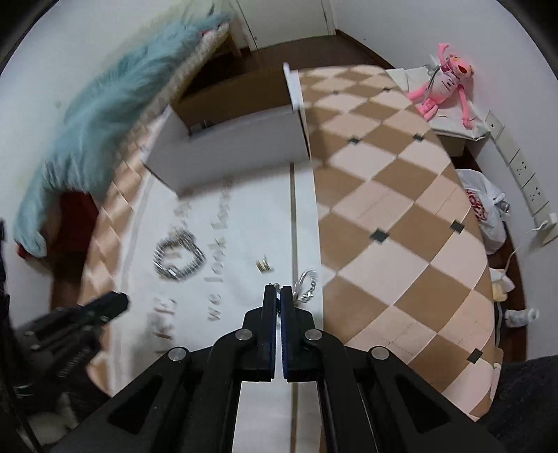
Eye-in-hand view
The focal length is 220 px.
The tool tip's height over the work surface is 46 mm.
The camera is 175 mm above the work surface.
